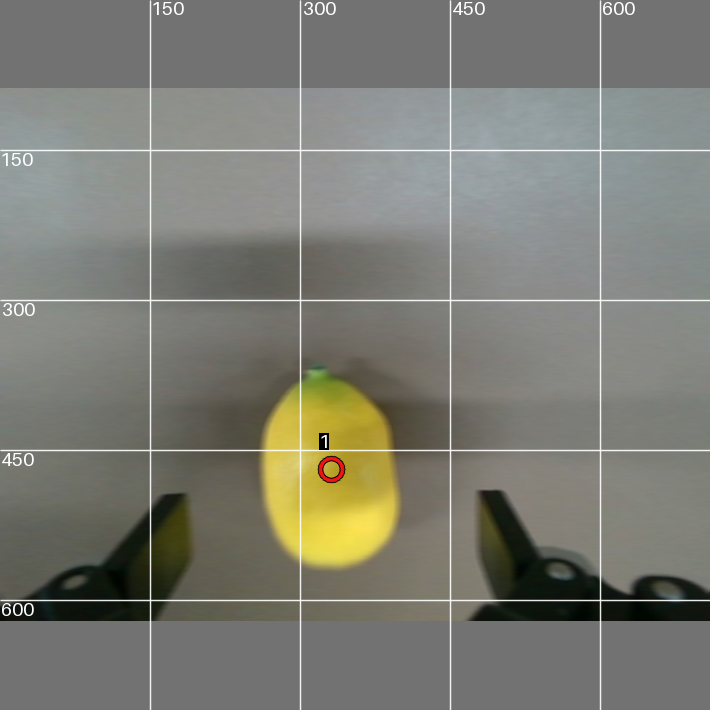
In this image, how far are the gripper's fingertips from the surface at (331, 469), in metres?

0.032 m

